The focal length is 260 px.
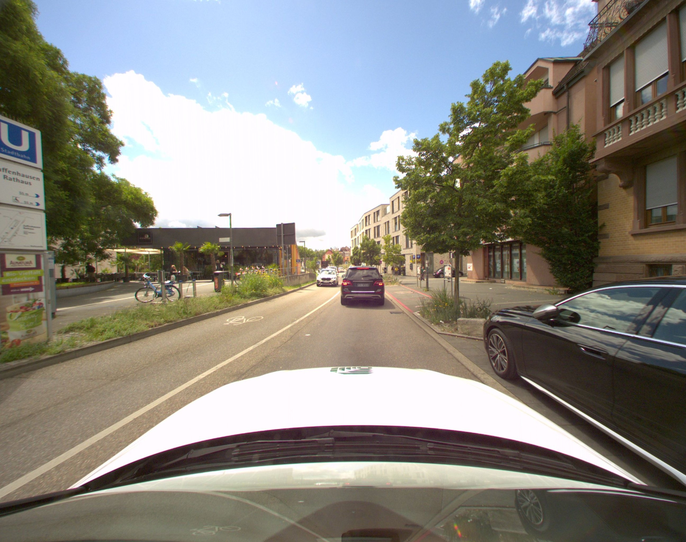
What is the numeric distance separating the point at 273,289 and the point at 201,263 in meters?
25.2

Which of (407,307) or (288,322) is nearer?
(288,322)

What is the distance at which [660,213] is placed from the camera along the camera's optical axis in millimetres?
7891

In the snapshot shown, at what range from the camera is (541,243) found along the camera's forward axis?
11645mm

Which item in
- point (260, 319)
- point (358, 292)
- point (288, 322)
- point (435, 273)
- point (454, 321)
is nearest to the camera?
point (454, 321)

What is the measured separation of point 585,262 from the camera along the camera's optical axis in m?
10.3

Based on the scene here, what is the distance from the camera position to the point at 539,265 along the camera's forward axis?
14.7m

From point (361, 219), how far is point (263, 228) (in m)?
48.0

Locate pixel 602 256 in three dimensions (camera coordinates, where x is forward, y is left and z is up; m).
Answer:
(9.60, -9.52, 0.48)

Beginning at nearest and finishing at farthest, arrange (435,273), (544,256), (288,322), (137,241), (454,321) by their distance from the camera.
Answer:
1. (454,321)
2. (288,322)
3. (544,256)
4. (137,241)
5. (435,273)

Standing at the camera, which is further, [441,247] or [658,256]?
[658,256]

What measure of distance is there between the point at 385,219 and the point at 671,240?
45429mm

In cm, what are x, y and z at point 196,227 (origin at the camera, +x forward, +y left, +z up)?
(2170, 1277, 348)

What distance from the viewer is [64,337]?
526 cm

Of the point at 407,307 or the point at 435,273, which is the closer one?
the point at 407,307

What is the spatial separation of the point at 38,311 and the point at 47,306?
0.48ft

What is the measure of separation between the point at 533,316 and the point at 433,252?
14.9ft

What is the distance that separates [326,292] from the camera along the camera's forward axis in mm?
17355

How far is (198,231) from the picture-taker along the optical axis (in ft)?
71.0

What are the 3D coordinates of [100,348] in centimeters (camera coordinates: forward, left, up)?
(512, 494, -155)

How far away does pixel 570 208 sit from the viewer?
33.4ft

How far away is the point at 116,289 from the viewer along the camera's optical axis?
1665 cm

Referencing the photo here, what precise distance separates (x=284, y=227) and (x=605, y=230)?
63.5 feet
